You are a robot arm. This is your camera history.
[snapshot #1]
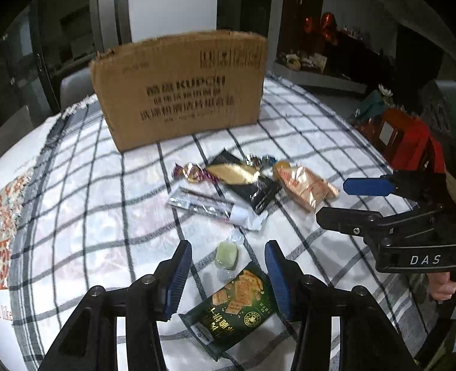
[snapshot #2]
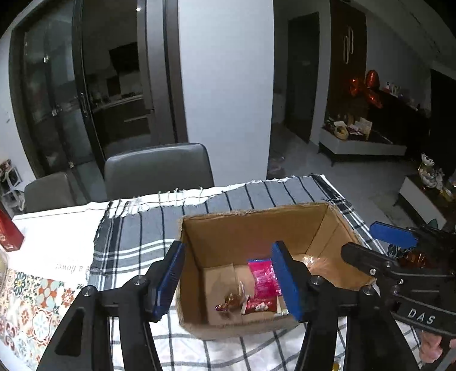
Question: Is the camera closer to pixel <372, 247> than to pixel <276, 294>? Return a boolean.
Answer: false

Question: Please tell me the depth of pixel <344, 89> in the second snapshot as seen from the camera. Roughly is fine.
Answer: Somewhere near 182 centimeters.

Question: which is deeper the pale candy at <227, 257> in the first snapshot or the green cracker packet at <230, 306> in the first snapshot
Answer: Farther: the pale candy

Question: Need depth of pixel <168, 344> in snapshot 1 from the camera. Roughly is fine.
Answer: It's roughly 11 centimeters from the lens.

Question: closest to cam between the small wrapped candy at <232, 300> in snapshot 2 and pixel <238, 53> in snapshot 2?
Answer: The small wrapped candy at <232, 300> in snapshot 2 is closer to the camera.

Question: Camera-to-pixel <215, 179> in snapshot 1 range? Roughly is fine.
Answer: Approximately 22 centimeters.

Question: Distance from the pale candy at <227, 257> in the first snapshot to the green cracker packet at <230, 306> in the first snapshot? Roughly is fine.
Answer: About 4 centimeters.

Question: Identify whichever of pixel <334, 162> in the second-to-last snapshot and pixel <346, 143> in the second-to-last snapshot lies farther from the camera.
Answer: The farther one is pixel <346, 143> in the second-to-last snapshot.

